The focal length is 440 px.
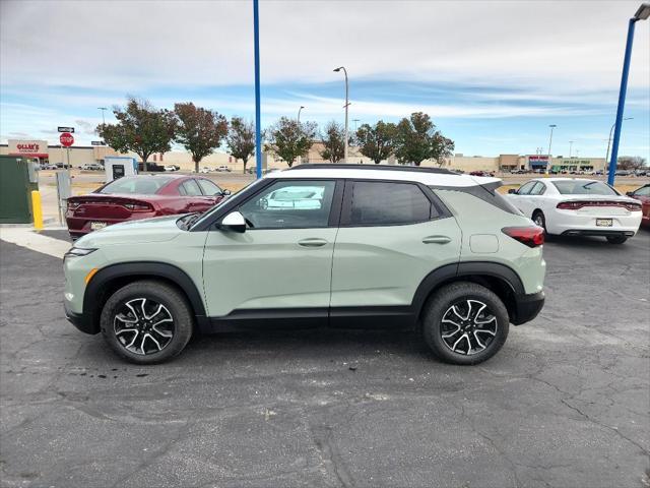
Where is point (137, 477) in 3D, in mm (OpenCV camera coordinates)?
(-1037, 1290, 2459)

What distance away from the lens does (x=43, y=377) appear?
11.8 ft

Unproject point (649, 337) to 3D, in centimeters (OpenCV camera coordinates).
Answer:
(336, 96, 460)

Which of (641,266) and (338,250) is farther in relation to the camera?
(641,266)

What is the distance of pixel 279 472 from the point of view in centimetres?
251

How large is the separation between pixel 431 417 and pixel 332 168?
7.18ft

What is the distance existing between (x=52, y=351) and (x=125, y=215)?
10.5 feet

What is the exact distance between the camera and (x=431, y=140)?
50500 mm

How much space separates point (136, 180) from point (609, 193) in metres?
9.46

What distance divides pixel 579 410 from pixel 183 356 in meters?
3.20

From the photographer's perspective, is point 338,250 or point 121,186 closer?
point 338,250

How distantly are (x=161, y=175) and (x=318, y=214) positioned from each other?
18.7ft

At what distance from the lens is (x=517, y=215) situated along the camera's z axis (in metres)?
3.88

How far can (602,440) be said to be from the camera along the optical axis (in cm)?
284

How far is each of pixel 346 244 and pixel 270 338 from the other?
1.40 m

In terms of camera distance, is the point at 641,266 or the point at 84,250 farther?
the point at 641,266

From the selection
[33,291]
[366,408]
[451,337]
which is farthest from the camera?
[33,291]

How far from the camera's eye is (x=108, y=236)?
3711 millimetres

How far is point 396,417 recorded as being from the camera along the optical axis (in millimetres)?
3070

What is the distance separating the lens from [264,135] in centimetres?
5062

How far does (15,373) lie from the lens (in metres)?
3.67

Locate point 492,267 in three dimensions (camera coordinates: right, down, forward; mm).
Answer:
(1400, 200, 3723)

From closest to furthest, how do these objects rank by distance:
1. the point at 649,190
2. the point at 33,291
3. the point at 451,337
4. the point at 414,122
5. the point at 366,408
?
the point at 366,408 → the point at 451,337 → the point at 33,291 → the point at 649,190 → the point at 414,122
